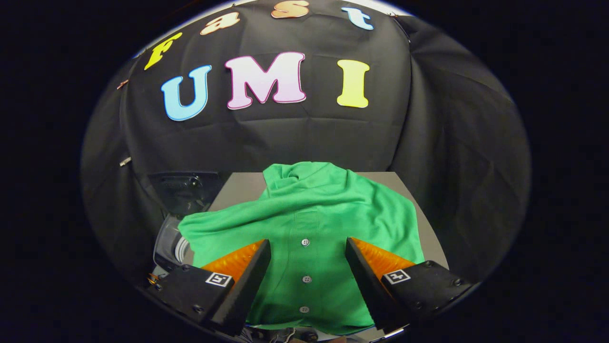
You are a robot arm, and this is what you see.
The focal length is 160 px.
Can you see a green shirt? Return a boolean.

True

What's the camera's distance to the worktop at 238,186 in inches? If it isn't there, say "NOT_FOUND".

About 12.3 inches

